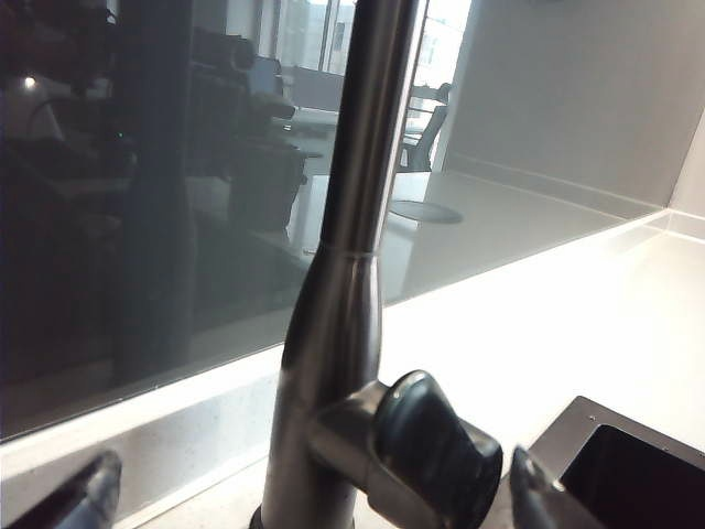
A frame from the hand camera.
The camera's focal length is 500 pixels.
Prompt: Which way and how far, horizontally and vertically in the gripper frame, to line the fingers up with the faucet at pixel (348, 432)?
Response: Go 4 mm to the right and 65 mm down.

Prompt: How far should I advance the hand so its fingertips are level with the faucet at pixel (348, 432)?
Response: 68 mm from the fingertips.

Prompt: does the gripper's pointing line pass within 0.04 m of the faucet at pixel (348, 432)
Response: No.

